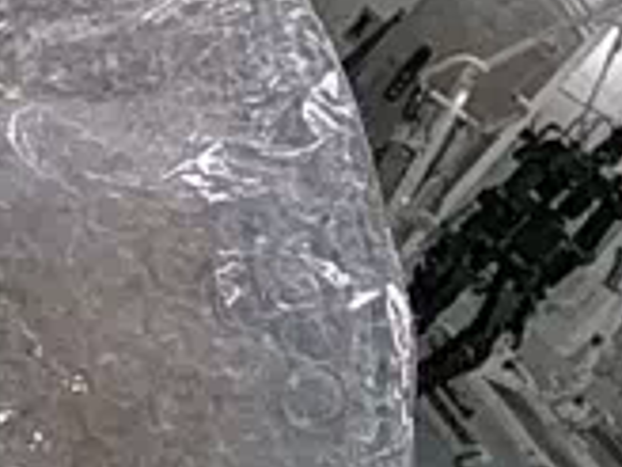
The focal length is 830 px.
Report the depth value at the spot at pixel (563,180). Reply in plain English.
The distance from the camera to the spot at pixel (563,180) is 3035 mm.

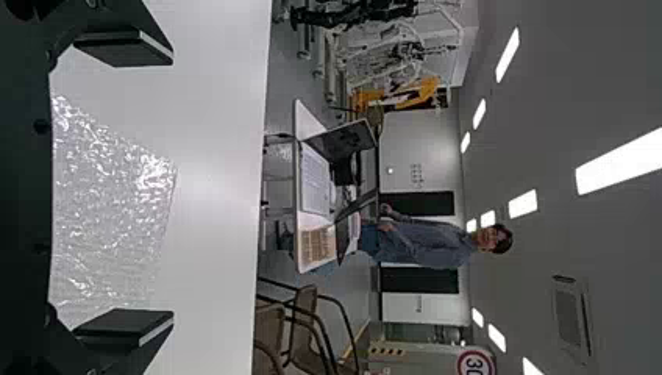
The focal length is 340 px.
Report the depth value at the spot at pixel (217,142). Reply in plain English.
The distance from the camera to the spot at pixel (217,142) is 477 mm.

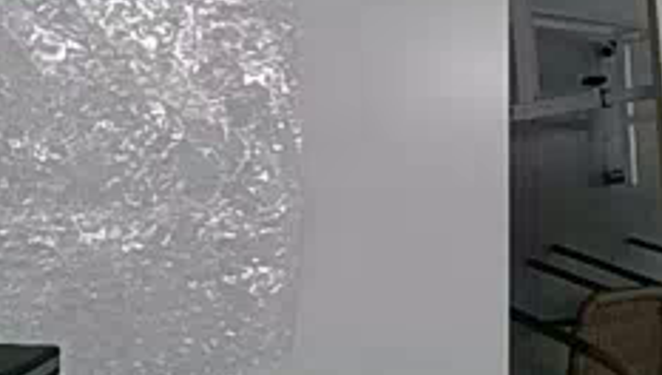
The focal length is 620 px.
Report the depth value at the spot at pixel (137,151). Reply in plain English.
The distance from the camera to the spot at pixel (137,151) is 297 mm.

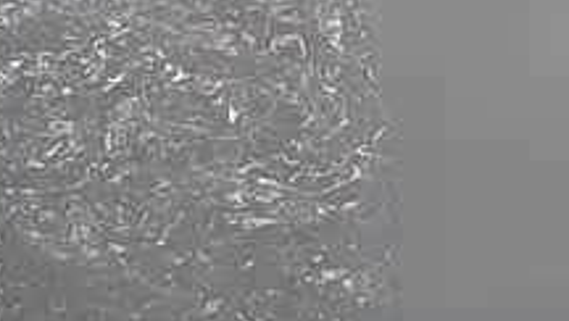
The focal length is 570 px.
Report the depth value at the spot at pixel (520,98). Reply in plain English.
The distance from the camera to the spot at pixel (520,98) is 264 mm.

